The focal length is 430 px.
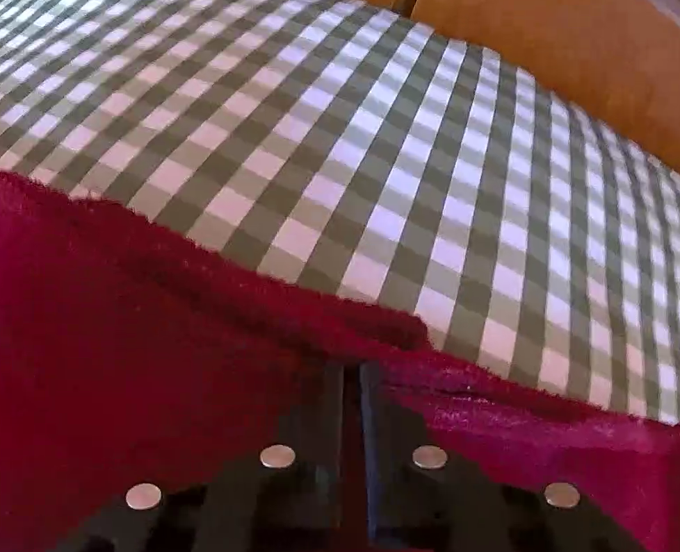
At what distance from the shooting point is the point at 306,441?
83 millimetres

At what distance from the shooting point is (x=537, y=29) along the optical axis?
0.30m

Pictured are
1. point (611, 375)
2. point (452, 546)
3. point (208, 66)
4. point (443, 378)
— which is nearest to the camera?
point (452, 546)

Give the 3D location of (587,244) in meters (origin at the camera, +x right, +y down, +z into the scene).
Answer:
(0.125, -0.016, 0.192)

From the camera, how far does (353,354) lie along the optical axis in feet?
0.43

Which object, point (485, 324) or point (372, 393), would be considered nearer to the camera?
point (372, 393)

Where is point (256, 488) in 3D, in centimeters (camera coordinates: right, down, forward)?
(-1.4, 3.7, 6.7)

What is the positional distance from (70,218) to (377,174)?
12.5 cm

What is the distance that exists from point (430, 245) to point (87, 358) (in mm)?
129

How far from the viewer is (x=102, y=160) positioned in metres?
0.15

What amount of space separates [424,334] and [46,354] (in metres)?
0.12

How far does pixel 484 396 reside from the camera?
0.439 feet

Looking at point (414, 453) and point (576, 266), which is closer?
point (414, 453)

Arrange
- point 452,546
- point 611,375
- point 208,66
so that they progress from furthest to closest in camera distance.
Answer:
point 208,66 → point 611,375 → point 452,546

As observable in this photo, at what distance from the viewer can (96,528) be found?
2.12 inches

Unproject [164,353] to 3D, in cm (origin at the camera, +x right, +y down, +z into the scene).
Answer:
(-5.3, 2.3, 12.0)

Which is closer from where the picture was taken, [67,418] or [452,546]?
[452,546]

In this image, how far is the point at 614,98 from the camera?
30.8 cm

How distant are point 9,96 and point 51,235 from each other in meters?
0.10

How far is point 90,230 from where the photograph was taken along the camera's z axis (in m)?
0.13

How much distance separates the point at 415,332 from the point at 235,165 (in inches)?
3.72

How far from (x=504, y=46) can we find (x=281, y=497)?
38.3 centimetres

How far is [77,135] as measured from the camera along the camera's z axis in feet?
0.50
